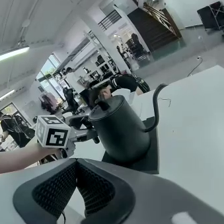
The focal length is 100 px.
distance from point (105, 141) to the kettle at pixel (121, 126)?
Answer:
roughly 0.06 meters
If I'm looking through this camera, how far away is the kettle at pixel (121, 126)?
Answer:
roughly 0.24 meters
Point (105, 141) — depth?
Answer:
roughly 0.26 meters
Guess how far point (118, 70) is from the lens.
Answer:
roughly 2.97 meters
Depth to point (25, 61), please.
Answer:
roughly 2.38 meters
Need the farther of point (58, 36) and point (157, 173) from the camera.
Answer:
point (58, 36)
